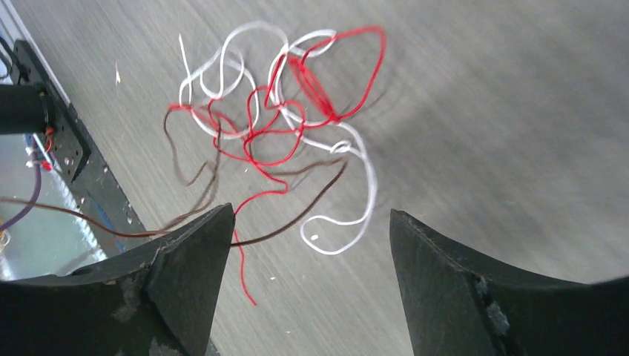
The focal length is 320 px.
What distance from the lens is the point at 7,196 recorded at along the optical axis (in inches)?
22.35

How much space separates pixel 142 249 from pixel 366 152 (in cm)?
15.0

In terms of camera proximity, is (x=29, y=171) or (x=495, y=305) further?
(x=29, y=171)

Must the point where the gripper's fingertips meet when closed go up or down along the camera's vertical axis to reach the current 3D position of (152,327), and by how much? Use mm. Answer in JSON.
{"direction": "down", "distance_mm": 20}

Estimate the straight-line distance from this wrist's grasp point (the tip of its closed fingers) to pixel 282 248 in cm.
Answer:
12.4

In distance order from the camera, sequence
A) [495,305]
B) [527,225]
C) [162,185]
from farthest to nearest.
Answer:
[162,185] → [527,225] → [495,305]

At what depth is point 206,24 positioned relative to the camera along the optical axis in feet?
0.87

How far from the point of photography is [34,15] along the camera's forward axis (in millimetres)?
410

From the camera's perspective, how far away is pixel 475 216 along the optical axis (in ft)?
0.61

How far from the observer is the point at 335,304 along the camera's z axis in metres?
0.25

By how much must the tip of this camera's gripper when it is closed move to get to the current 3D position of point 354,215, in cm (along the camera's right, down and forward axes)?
(3.0, 0.9, 7.6)

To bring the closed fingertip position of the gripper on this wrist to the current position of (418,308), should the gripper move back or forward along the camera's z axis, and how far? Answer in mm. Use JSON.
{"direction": "back", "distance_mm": 41}

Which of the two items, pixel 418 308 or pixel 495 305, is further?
pixel 418 308

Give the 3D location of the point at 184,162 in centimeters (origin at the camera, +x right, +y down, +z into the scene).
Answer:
(-12.8, -1.6, 30.9)

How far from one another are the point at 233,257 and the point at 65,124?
0.29 meters

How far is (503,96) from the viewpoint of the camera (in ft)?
0.55

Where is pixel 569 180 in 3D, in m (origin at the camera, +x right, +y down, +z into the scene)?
(0.127, 0.001, 0.160)

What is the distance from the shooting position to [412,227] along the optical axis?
0.383 ft

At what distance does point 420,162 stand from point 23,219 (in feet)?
2.21

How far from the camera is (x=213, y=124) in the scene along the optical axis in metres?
0.28

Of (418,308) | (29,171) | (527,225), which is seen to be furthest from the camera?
(29,171)

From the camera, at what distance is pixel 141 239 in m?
0.37

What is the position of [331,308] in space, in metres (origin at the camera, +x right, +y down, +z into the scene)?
(0.012, 0.101, 0.250)

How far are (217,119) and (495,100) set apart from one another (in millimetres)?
209

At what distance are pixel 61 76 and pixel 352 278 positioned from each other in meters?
0.44

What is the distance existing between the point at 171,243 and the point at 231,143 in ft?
0.60
